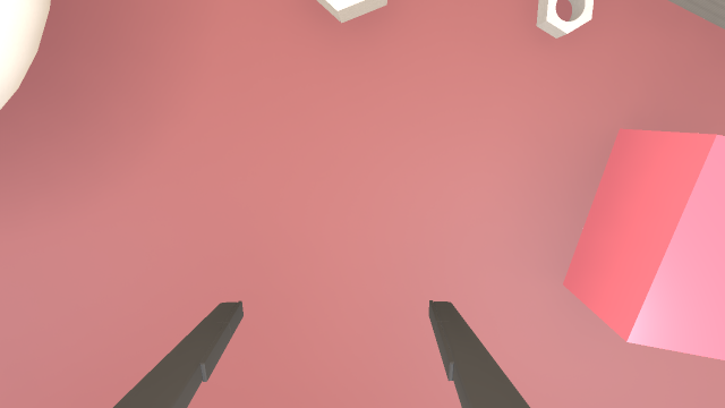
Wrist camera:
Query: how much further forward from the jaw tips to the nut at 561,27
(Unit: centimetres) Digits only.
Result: 0.8
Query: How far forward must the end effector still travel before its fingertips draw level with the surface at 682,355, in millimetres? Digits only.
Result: 9
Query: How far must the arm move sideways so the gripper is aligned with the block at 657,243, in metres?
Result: 0.087 to the right
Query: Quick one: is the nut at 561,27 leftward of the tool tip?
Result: No
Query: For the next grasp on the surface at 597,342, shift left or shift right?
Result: right
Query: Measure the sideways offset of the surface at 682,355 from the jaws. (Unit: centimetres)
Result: 13.2 to the right
